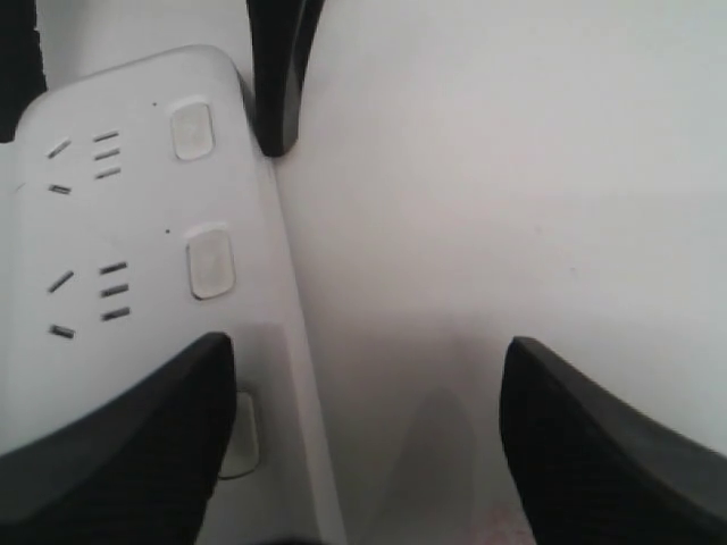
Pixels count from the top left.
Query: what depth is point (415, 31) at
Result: 19.1 centimetres or so.
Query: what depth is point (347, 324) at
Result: 15.9 centimetres or so.
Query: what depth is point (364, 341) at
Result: 15.7 centimetres or so.
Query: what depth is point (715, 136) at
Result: 16.3 centimetres or so.
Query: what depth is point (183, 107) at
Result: 16.0 centimetres or so.
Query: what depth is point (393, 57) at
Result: 18.8 centimetres or so.
